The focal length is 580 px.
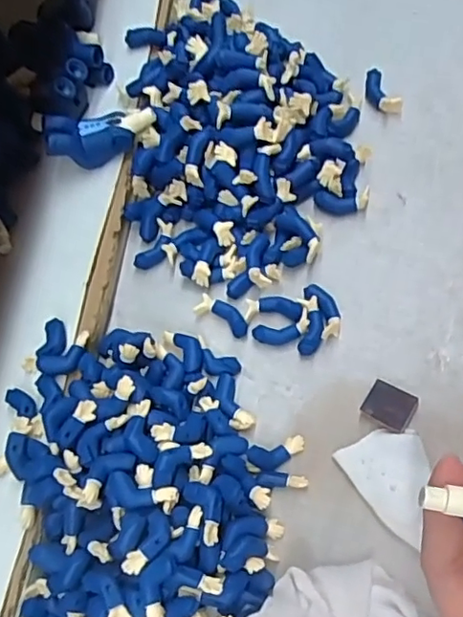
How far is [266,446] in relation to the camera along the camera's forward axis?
267 mm

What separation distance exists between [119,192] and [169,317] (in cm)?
7.2

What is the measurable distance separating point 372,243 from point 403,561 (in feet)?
0.522

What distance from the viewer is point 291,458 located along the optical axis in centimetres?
25.9

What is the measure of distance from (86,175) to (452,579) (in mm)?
270

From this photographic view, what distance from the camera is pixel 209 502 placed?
0.777ft

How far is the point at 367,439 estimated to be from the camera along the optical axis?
0.255 meters

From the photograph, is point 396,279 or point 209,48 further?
point 209,48

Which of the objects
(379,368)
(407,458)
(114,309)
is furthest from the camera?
(114,309)

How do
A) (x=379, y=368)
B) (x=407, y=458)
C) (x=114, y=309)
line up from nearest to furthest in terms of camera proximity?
1. (x=407, y=458)
2. (x=379, y=368)
3. (x=114, y=309)

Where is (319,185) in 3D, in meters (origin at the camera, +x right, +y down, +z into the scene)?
(0.047, -0.062, 0.317)

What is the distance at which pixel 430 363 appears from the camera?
10.61 inches

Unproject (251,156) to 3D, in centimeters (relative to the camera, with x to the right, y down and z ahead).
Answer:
(1.1, -7.4, 31.2)

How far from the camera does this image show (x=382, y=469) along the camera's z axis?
248 mm

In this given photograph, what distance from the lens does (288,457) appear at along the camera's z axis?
25.9 cm

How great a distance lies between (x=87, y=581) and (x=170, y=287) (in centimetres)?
15.4

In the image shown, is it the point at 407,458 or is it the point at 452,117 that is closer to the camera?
the point at 407,458

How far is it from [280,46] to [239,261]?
12.8cm

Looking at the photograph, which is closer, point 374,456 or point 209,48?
point 374,456

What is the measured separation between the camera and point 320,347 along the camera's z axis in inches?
11.15

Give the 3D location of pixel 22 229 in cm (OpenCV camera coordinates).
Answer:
(-11.0, -3.9, 33.1)

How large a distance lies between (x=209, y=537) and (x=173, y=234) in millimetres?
166

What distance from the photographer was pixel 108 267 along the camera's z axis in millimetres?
311
